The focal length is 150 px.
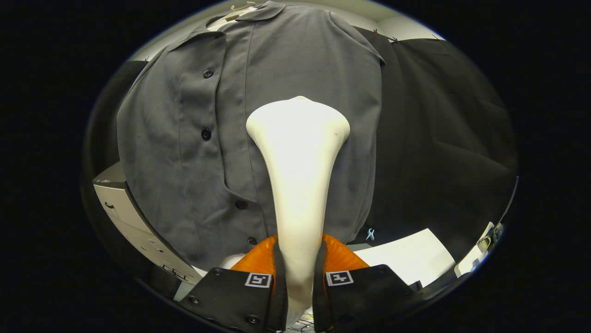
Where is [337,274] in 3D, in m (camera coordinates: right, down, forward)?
(0.021, 0.065, 0.063)

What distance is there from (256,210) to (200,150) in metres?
0.112

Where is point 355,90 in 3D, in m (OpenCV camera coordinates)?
(0.064, -0.105, 0.139)

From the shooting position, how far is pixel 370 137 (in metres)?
0.151

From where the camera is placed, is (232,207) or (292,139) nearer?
(292,139)

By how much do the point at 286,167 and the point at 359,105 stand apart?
0.114m

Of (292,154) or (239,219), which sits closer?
(292,154)

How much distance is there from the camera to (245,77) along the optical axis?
0.138 meters

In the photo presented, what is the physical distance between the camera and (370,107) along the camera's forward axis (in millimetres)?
139

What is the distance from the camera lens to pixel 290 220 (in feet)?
0.366

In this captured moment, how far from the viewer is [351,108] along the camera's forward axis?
148 mm

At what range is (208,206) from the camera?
0.165 meters

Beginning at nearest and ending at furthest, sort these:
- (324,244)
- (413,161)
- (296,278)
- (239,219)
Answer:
(296,278) → (324,244) → (239,219) → (413,161)

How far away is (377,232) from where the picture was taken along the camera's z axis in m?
1.153

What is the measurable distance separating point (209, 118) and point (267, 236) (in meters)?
0.188

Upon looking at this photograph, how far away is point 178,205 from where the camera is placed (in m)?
0.175

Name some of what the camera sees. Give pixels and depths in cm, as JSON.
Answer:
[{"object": "hanging grey buttoned shirt", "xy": [194, 138], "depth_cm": 15.7}, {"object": "smooth white steamer", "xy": [298, 185], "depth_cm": 11.5}]

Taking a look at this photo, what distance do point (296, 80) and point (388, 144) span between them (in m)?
0.949
